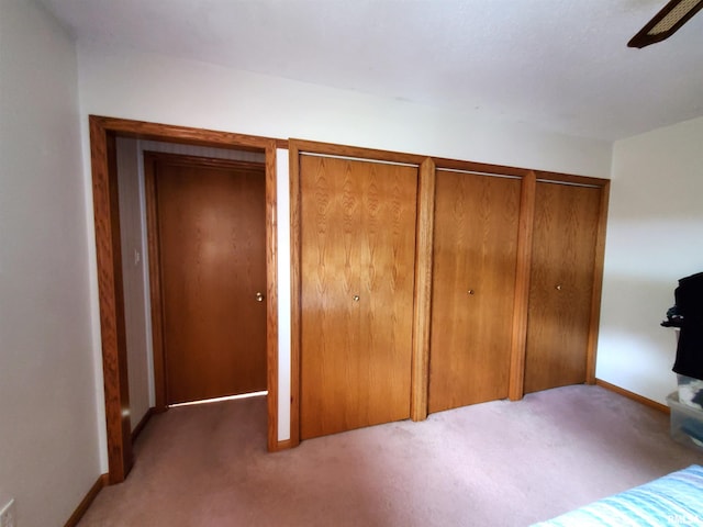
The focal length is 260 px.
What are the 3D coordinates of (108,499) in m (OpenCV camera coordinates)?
(-1.24, 1.20, 1.34)

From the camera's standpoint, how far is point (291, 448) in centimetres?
170

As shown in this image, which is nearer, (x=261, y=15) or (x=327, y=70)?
(x=261, y=15)

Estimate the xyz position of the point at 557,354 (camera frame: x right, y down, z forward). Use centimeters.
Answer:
(190, 84, 243)

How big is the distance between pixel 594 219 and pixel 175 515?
3708 millimetres

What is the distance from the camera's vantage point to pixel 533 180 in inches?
83.7

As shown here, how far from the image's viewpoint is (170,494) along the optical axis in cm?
137

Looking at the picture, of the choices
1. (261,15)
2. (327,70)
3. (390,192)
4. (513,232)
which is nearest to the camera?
(261,15)

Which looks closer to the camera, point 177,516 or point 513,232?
point 177,516

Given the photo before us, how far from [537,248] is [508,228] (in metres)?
0.36

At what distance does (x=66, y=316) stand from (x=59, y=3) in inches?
52.1

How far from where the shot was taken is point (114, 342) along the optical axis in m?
1.38

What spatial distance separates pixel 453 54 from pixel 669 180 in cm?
220

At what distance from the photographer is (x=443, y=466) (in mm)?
1592

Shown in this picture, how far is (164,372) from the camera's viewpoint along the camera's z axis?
6.79ft

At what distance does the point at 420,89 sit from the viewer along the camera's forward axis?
1.65 metres

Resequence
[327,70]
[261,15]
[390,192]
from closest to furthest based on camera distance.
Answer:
1. [261,15]
2. [327,70]
3. [390,192]

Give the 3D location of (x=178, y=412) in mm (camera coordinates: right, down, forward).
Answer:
(-1369, 1178, 2078)

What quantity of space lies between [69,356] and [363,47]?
202cm

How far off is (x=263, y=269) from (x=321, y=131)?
3.94ft

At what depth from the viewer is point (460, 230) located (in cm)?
201

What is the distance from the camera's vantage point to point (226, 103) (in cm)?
148
